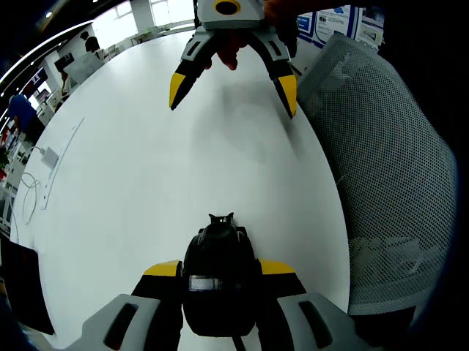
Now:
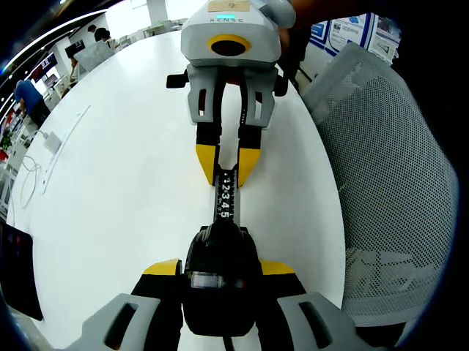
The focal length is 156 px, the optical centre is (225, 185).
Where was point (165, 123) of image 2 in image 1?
[158, 129]
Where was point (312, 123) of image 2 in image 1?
[305, 117]
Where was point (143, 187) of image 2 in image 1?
[141, 194]
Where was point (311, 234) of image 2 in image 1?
[312, 228]
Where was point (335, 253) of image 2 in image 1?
[338, 245]
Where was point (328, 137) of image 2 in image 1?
[322, 129]
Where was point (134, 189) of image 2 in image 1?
[132, 197]
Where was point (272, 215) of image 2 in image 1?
[271, 212]
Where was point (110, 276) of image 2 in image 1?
[114, 284]
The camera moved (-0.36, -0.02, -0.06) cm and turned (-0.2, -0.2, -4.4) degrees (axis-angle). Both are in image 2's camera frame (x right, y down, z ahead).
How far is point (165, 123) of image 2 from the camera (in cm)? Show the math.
In image 1: (158, 129)
Lens distortion: too large to triangulate
Estimated depth ≈ 22.9 cm
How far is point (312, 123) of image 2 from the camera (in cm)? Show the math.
In image 1: (305, 117)
Lens distortion: too large to triangulate
Estimated depth ≈ 23.5 cm
